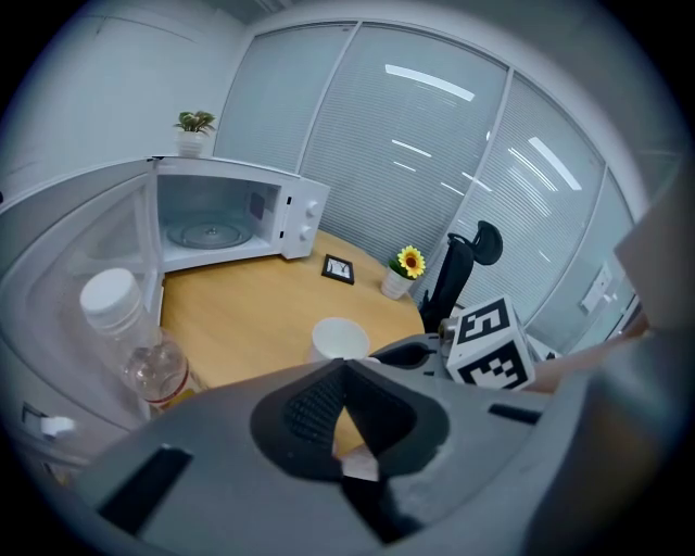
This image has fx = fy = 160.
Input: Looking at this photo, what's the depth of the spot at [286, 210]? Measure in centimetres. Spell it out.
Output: forty-two centimetres
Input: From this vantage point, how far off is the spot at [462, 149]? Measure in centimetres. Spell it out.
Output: seventy centimetres
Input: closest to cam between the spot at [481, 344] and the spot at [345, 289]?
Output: the spot at [481, 344]
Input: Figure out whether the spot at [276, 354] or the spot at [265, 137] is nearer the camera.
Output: the spot at [276, 354]
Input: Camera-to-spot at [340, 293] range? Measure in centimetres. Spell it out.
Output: forty-eight centimetres
